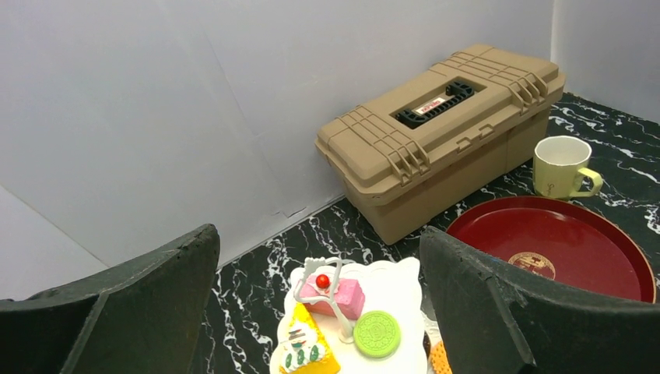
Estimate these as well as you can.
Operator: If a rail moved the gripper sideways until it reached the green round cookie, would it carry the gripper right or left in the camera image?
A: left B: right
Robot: B: right
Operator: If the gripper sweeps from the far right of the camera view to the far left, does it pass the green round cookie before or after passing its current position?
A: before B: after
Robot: A: before
